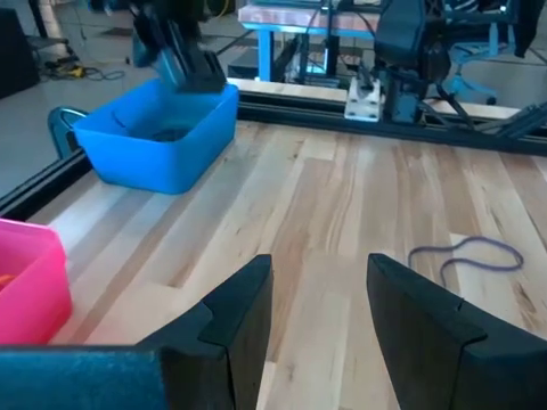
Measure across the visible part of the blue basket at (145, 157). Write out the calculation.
True size: about 17.9 cm
Opposite edges: (74, 129), (229, 141)
Size in pixels = sqrt((229 - 74)^2 + (141 - 129)^2) = 155 px
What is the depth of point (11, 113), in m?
2.634
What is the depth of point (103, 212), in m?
0.373
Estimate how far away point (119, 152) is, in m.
0.377
